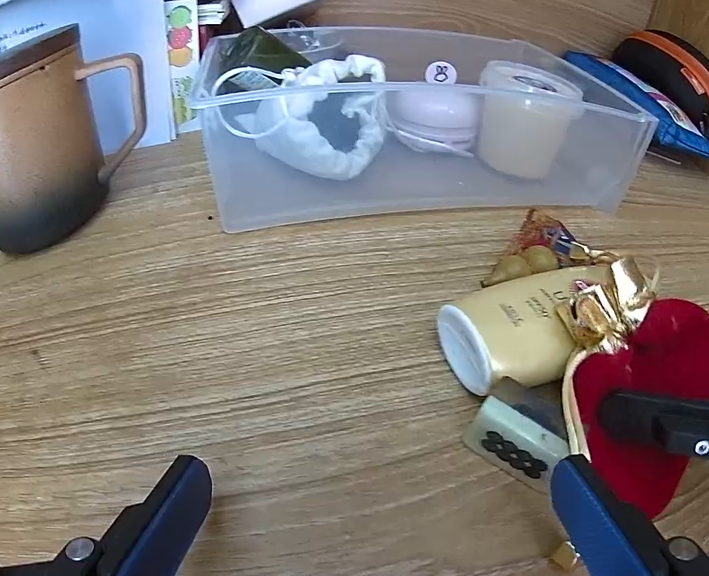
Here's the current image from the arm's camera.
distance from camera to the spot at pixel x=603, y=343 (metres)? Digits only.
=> 0.122
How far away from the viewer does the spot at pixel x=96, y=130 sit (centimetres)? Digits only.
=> 20.3
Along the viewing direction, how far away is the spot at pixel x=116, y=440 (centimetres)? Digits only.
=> 12.5
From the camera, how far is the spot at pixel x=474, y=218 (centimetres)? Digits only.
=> 22.8
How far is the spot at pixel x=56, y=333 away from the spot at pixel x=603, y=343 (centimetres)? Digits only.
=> 21.9
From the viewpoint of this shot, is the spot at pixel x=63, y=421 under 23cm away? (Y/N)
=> Y
